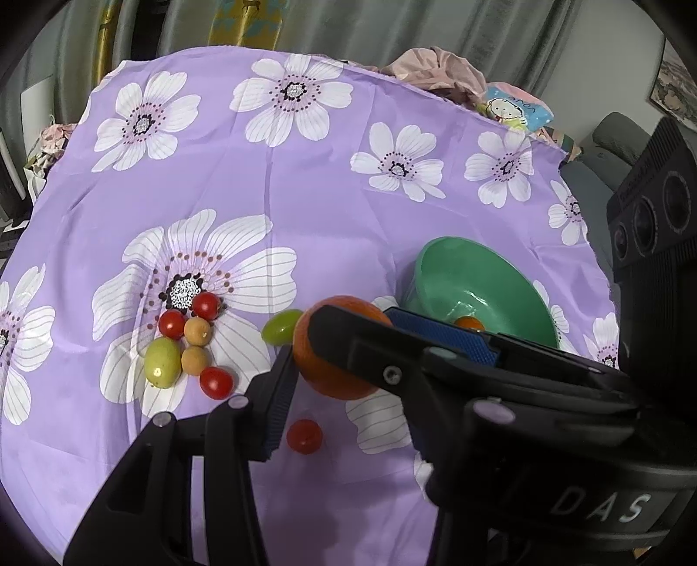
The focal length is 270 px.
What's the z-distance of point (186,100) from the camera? 36 centimetres
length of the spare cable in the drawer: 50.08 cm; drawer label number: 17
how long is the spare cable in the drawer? the spare cable is 50.08 cm long.
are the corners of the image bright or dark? dark, like a vignette
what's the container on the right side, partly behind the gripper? a green bowl
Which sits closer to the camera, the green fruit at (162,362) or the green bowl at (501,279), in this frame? the green fruit
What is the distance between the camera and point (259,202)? 35 centimetres
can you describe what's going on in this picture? a black gripper is over a purple floral cloth with an orange round fruit between its jaws, and small red, green and tan fruits and a green bowl are around it.
